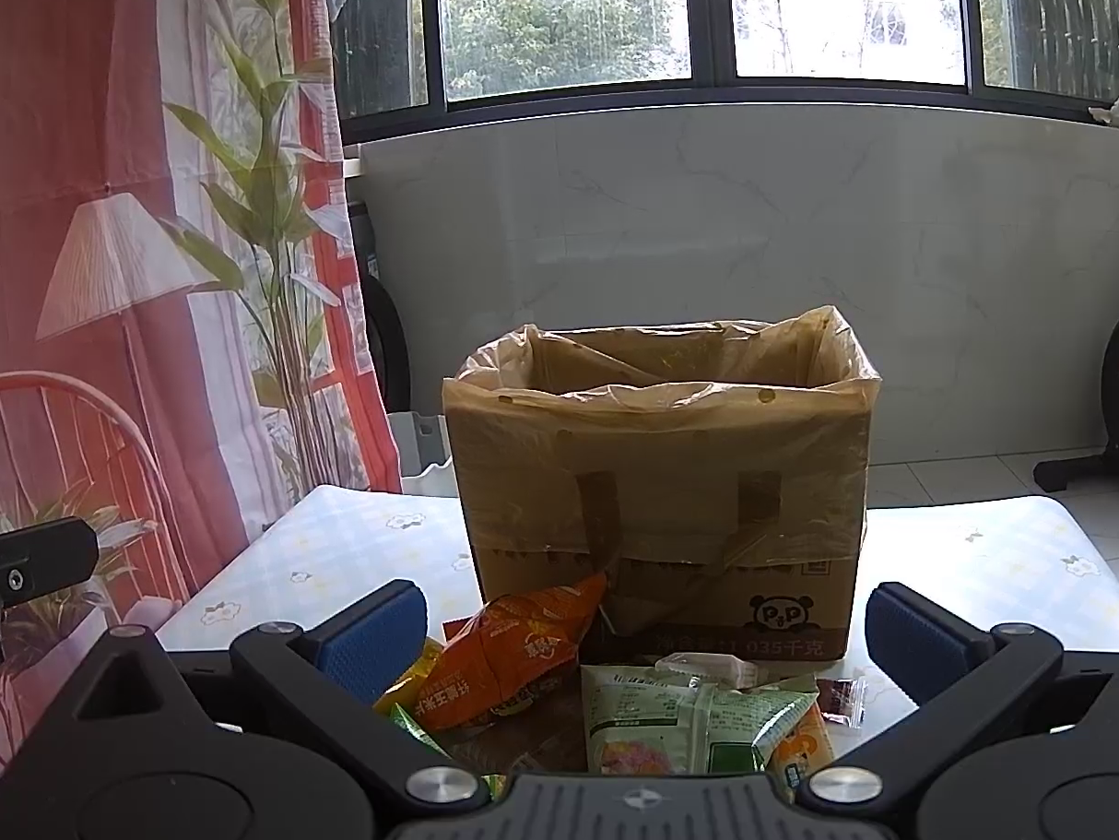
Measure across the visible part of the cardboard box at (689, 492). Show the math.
Actual size ≈ 29.1 cm
Opposite edges: (463, 507), (866, 481)
Size in pixels = √((866 - 463)² + (507 - 481)²) = 404 px
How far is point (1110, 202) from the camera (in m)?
1.540
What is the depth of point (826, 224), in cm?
161.4
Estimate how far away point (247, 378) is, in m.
0.764
